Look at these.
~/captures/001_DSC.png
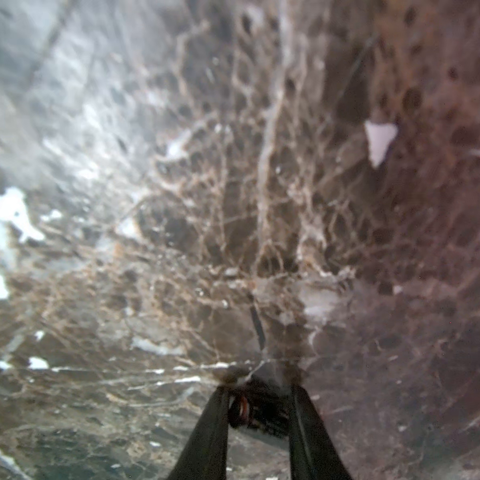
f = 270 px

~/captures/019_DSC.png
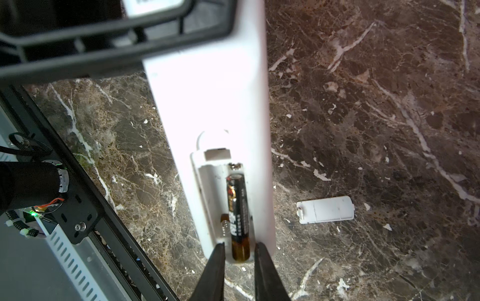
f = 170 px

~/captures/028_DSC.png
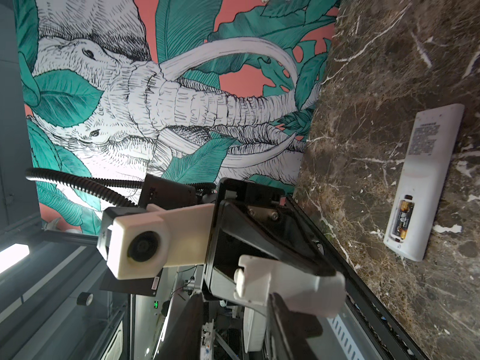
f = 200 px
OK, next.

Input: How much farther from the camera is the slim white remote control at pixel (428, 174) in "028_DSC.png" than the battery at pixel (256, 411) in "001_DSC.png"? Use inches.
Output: 5.9 in
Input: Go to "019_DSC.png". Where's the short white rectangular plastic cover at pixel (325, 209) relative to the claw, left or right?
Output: right
